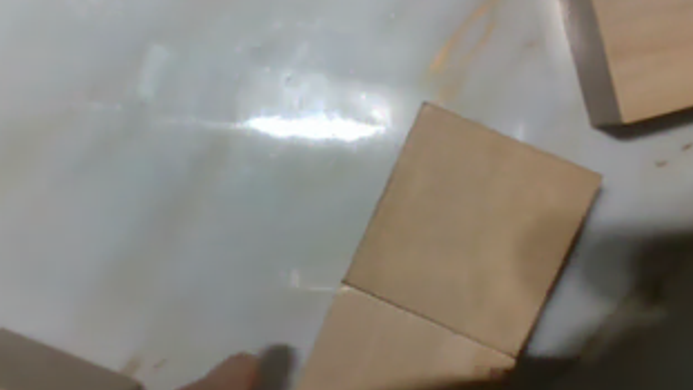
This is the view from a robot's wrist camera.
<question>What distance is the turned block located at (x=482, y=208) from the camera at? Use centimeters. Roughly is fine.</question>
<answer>It's about 30 cm away.</answer>
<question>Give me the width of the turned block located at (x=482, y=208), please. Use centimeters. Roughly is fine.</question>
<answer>6 cm wide.</answer>
